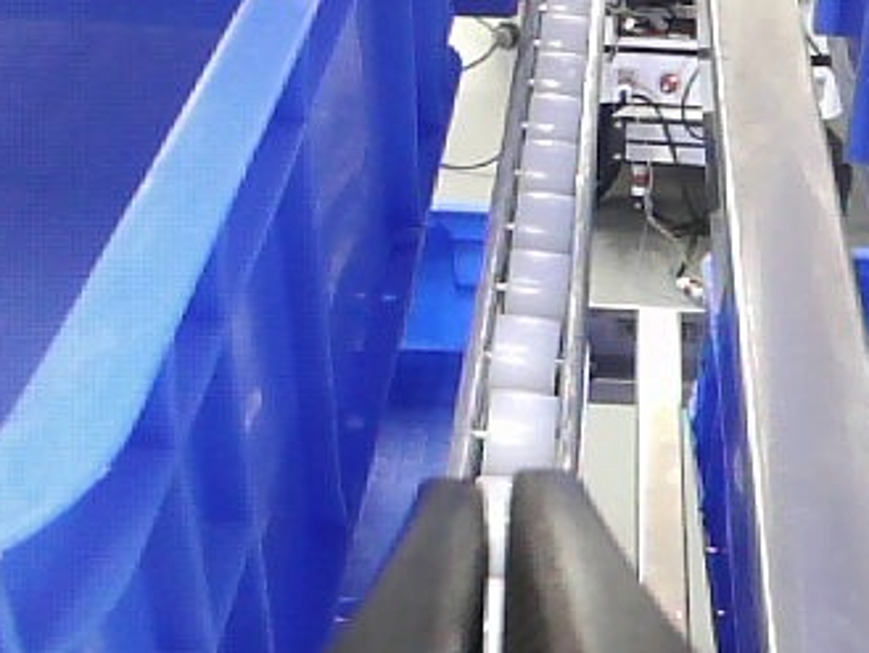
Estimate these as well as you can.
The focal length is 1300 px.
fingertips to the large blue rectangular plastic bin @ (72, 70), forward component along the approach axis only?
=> Roughly 41.3 cm
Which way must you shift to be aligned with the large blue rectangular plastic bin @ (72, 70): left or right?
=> Left
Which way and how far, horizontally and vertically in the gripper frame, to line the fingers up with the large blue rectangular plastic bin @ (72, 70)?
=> Left 16.6 cm; down 6.0 cm
